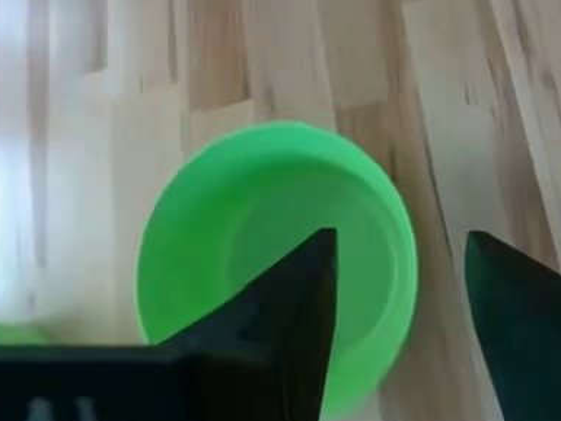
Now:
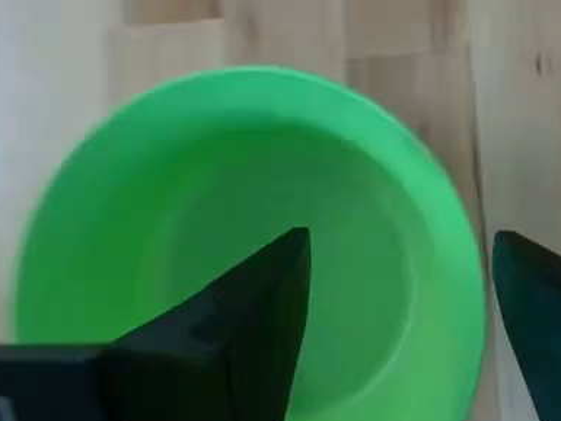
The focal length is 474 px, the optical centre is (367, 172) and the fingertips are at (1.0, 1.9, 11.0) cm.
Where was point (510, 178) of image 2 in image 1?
[457, 181]
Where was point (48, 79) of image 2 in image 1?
[146, 156]
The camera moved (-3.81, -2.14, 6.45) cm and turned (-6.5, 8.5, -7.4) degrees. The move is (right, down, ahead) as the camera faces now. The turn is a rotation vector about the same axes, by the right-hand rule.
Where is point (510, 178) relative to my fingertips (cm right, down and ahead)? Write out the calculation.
Match in image 1: (457, 181)
Lens distortion: small
With the camera's turn undone = (457, 181) rotated by (6.5, -8.5, 7.4) degrees = (387, 134)
Disparity in x = 387 − 510 = -123 px
Pixels from centre = 387 − 367 = 20 px
Depth = (focal length × move right − pixels from centre × move ahead) / disparity = (474 × (-3.81) − 20 × 6.45) / (-123) = (-1805.94 − 129) / (-123) = -1934.94 / (-123) = 15.7 cm
Right of the camera = (x − centre x) × depth / focal length = (510 − 367) × 15.7 / 474 = 4.7 cm
Down from the camera = (y − centre y) × depth / focal length = (178 − 172) × 15.7 / 474 = 0.2 cm
From the fingertips = (right, down, depth) − fingertips = (4.7, 0.2, 15.7) − (1.0, 1.9, 11.0) = (3.7, -1.7, 4.7) cm
Would the fingertips close on that exact spot? no
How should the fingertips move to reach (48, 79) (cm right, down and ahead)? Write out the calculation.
Match in image 1: (146, 156)
Lens distortion: small
With the camera's turn undone = (146, 156) rotated by (6.5, -8.5, 7.4) degrees = (57, 62)
Disparity in y = 62 − 79 = -17 px
Pixels from centre = 62 − 172 = -110 px
Depth = (focal length × move down − pixels from centre × move ahead) / disparity = (474 × (-2.14) − (-110) × 6.45) / (-17) = (-1014.36 − (-709.5)) / (-17) = -304.86 / (-17) = 17.9 cm
Right of the camera ≈ -12.2 cm
Down from the camera ≈ -3.6 cm
From the fingertips = (right, down, depth) − fingertips = (-12.2, -3.6, 17.9) − (1.0, 1.9, 11.0) = (-13.2, -5.5, 6.9) cm
Would the fingertips close on that exact spot? no
